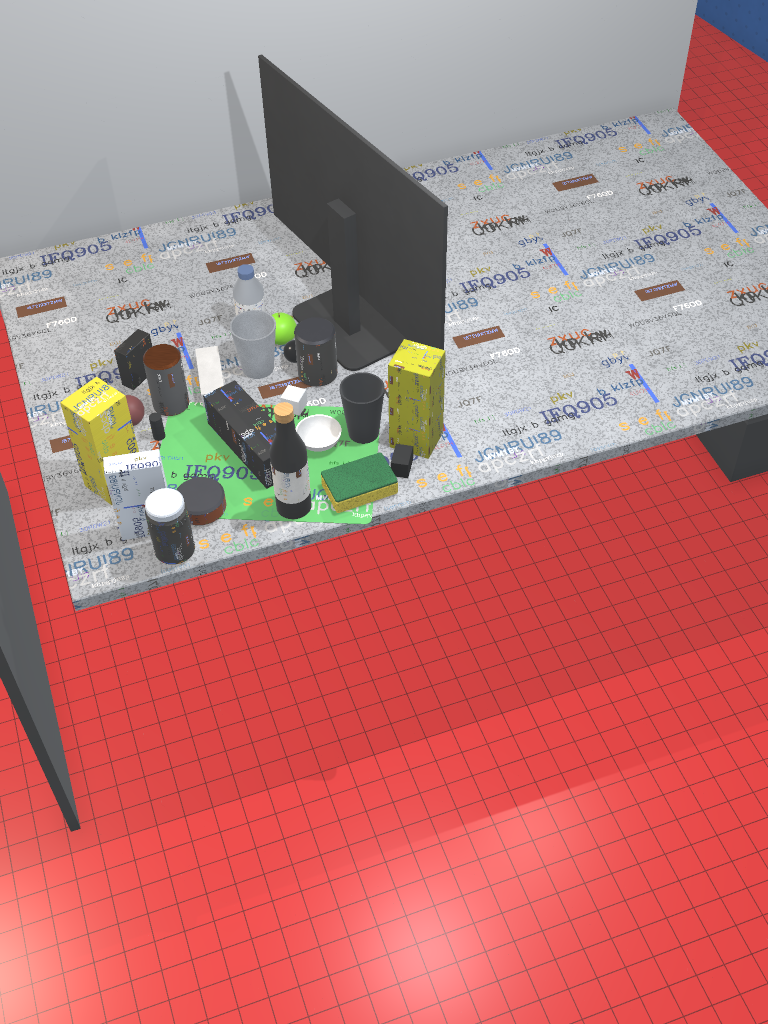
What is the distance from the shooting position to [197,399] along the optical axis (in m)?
2.29

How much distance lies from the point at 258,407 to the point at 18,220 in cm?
74.4

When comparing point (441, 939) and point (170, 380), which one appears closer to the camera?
point (170, 380)

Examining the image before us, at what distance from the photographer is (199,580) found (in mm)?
2891

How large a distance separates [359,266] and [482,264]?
0.36 metres

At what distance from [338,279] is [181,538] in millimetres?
614

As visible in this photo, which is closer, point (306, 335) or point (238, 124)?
point (306, 335)

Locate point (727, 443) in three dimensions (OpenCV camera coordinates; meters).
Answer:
(0.828, -0.165, 3.016)

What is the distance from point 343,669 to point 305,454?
0.84m

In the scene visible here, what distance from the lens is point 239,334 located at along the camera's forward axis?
7.553ft

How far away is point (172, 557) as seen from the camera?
2.02 m

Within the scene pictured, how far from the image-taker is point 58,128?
2.41m

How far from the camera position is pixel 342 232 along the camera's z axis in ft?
7.24

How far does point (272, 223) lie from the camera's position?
262.9 cm

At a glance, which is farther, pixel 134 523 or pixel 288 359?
pixel 288 359

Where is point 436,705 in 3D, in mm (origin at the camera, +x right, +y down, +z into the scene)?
(112, 412, 2664)

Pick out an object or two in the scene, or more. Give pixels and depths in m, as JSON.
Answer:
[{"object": "can", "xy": [316, 351], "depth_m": 2.237}, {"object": "bottle", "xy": [289, 466], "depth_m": 2.001}]

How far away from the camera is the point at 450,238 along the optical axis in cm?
258.7
